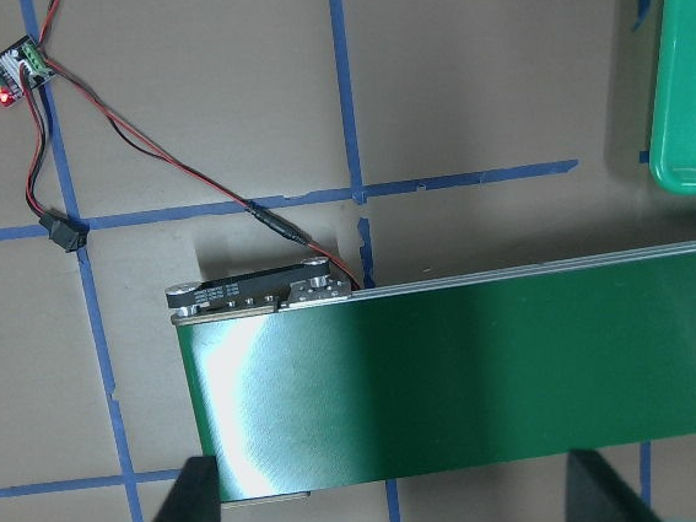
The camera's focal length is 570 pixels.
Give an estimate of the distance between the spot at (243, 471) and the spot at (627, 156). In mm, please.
406
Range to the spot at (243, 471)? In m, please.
0.443
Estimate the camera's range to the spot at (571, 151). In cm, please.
47.9
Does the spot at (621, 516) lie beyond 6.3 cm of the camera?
Yes.
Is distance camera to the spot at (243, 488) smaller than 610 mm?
Yes.
